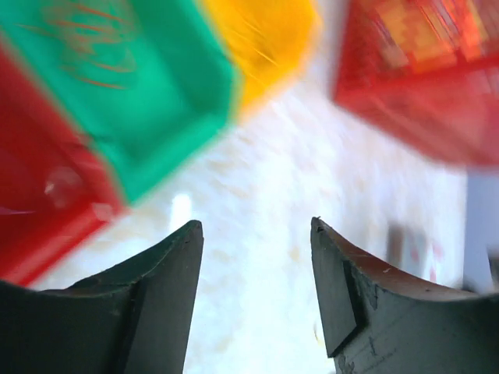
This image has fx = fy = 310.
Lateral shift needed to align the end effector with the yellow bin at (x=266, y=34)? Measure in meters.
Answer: Right: 0.010 m.
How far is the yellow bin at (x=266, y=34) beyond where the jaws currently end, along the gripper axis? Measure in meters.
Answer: Roughly 0.256 m.
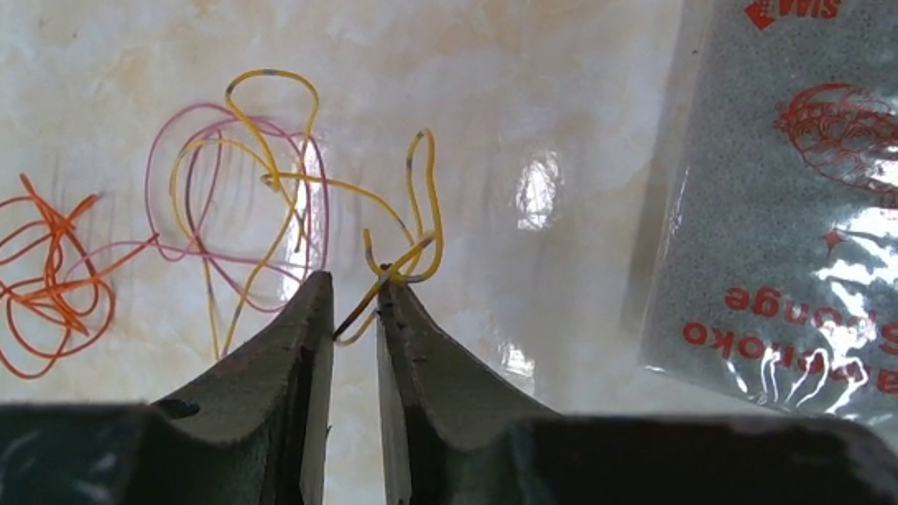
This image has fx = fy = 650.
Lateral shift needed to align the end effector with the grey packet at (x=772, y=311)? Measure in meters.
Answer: Right: 0.102 m.
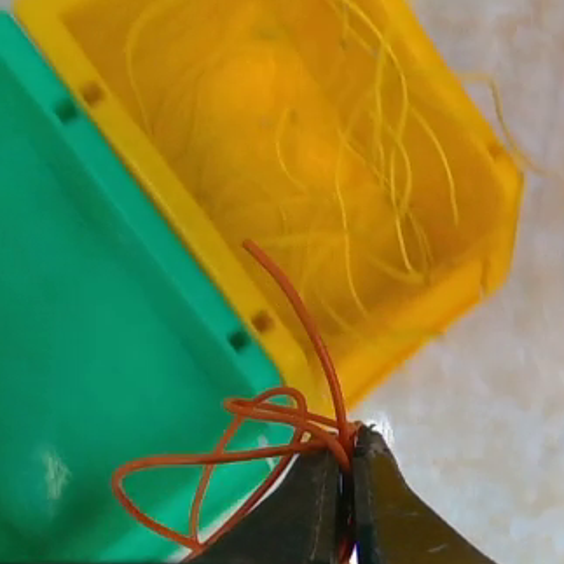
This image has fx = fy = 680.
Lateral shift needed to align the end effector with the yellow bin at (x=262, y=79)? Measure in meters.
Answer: Left: 0.040 m.
